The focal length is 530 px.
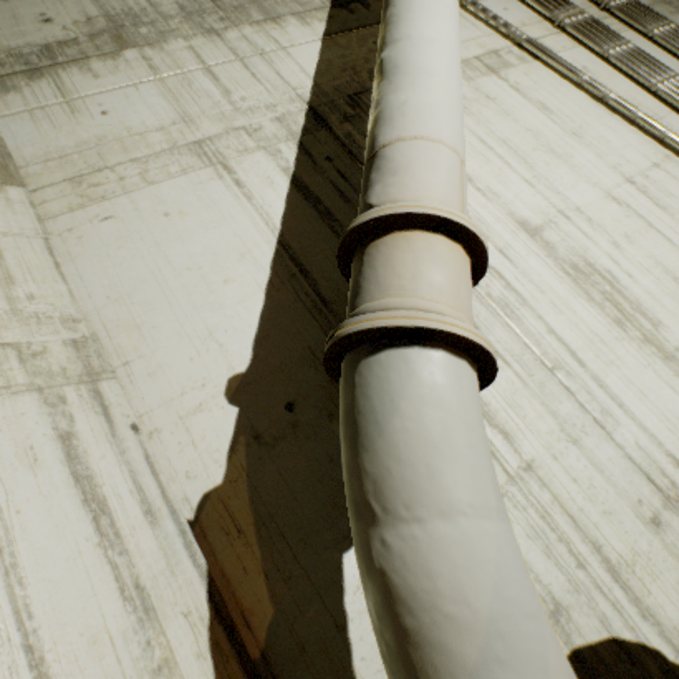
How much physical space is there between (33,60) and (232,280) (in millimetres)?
2691

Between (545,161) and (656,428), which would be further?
(545,161)

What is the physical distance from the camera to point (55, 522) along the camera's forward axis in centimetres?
219

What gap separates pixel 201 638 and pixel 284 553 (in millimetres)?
505

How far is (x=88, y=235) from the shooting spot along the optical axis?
10.6 feet

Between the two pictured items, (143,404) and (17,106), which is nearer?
(143,404)

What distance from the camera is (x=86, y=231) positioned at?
323cm

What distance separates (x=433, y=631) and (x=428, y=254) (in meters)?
1.22

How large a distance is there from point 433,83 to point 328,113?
185 centimetres

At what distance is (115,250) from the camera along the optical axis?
126 inches

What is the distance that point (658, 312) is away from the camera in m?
3.98

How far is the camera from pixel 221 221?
3508mm

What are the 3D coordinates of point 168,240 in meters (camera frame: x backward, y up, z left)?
(-3.34, 0.65, 1.13)

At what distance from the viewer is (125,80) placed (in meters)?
3.96

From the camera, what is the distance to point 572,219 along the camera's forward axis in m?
4.27

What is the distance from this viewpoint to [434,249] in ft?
6.91

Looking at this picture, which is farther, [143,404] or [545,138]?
[545,138]

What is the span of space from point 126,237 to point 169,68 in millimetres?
1864

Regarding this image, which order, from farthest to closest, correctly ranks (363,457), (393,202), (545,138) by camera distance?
(545,138) > (393,202) > (363,457)

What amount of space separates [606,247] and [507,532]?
3146 millimetres

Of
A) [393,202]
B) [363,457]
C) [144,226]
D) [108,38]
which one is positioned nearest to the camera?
[363,457]

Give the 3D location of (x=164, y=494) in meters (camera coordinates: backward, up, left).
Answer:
(-2.63, -0.74, 0.86)

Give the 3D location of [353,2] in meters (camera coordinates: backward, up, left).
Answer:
(-5.23, 3.57, -0.15)
